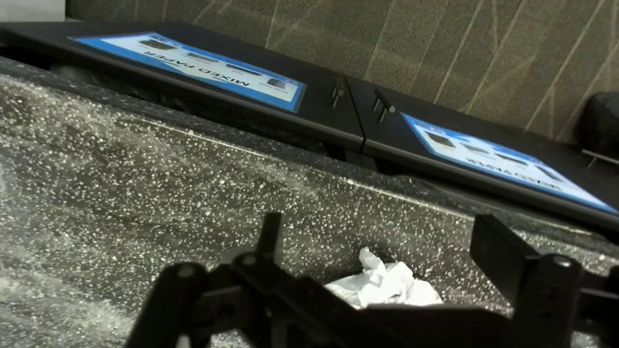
Give the depth of the tissue near (387, 285) relative to the camera. Tell me briefly.

Roughly 27.1 cm from the viewpoint.

For the spot at pixel (141, 116) and the spot at pixel (239, 37), which is farther from the camera? Answer in a sentence.

That's the spot at pixel (239, 37).

How far does the tissue near (387, 285) sit from the spot at pixel (314, 196)? Tell me briefly.

Roughly 8.8 cm.

Am I right that the spot at pixel (207, 285) is closer to the camera than the spot at pixel (584, 176), or not?

yes

What's the z-distance of the spot at pixel (585, 23) from the camera? Answer in a sentence.

The spot at pixel (585, 23) sits about 97.0 cm away.

Is the spot at pixel (314, 196) nearer the camera than the spot at pixel (433, 182) is?

yes

Give the 3D distance separating the spot at pixel (585, 23) and the spot at pixel (239, 37). Answer in a sentence.

It comes to 95.7 cm.

